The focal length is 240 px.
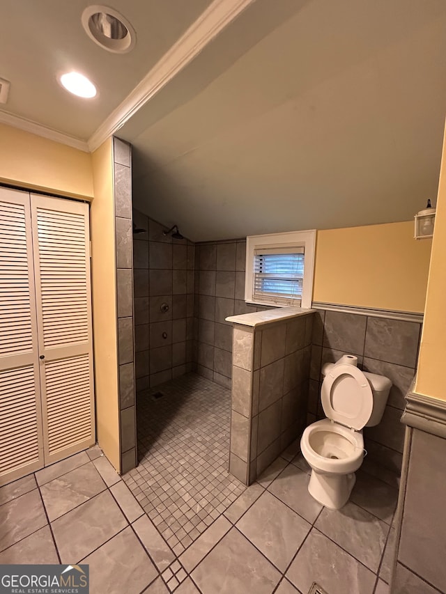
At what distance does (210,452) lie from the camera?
200cm

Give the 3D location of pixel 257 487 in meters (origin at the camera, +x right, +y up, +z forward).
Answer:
(0.24, -1.35, 1.70)

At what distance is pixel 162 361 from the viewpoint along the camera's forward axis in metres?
3.13

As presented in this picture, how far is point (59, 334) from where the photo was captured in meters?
1.79

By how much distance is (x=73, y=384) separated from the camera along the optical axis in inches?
74.2

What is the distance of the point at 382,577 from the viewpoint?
3.95 feet

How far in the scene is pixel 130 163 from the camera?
159cm

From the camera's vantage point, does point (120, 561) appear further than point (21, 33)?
Yes

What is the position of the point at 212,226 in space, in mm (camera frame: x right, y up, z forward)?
(-118, 768, 2633)

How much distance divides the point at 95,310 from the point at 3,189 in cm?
94

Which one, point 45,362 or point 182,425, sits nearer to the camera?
point 45,362

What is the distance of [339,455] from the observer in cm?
173

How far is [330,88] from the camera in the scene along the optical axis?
102 cm

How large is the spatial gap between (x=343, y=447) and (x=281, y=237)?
1.81 meters

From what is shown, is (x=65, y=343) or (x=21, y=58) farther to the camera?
(x=65, y=343)

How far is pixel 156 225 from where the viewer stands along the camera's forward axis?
286 centimetres

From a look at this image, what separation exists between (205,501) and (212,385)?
1569mm

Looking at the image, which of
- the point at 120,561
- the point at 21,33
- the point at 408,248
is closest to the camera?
the point at 21,33

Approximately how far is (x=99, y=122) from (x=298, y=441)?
2.86 metres

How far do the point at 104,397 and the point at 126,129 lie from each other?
1870 millimetres

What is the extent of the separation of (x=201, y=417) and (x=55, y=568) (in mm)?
1419

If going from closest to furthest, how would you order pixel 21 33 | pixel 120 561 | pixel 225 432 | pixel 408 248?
pixel 21 33
pixel 120 561
pixel 408 248
pixel 225 432

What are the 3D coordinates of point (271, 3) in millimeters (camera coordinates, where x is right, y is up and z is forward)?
(149, 900, 740)
